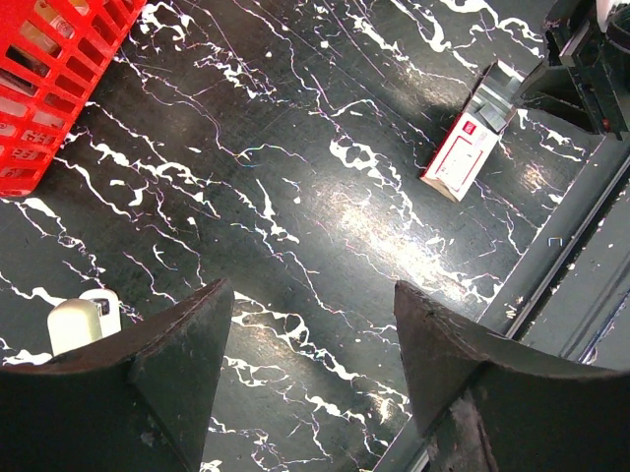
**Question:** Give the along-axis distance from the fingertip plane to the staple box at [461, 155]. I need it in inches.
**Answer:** about 7.4 in

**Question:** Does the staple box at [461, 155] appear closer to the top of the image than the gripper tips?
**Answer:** yes

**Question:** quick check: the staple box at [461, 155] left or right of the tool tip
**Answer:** right

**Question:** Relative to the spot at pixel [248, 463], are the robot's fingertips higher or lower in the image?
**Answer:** higher

